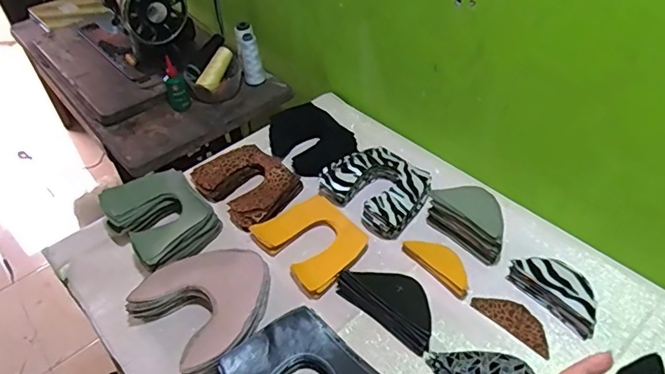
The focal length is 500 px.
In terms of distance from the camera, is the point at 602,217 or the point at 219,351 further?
the point at 602,217

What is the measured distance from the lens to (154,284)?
0.689m

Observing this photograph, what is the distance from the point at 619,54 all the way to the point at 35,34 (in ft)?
4.732

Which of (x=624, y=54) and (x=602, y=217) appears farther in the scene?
(x=602, y=217)

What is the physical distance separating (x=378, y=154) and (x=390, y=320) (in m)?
0.297

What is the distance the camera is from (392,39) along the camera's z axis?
2.867ft

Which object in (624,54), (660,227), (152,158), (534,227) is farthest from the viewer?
(152,158)

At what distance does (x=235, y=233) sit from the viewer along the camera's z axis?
0.824m

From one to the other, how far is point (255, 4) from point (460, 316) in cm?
88.2

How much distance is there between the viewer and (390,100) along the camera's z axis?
38.07 inches

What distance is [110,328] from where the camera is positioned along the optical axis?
71.5 cm

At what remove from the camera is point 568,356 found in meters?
0.636

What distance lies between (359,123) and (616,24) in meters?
0.520

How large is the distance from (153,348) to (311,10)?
701 mm

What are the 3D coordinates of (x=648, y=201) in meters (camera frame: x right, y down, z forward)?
(0.411, 0.018, 0.671)

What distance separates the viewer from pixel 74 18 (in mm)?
1541

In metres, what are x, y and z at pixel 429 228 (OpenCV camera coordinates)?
(0.149, 0.064, 0.786)

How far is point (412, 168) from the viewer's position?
0.827m

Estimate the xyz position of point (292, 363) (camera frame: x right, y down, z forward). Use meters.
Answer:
(-0.049, 0.216, 0.625)

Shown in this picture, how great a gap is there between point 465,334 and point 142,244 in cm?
46.2

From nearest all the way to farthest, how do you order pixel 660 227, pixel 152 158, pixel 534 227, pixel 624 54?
1. pixel 624 54
2. pixel 660 227
3. pixel 534 227
4. pixel 152 158

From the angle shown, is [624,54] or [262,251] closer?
[624,54]

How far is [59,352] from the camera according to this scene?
4.987 ft
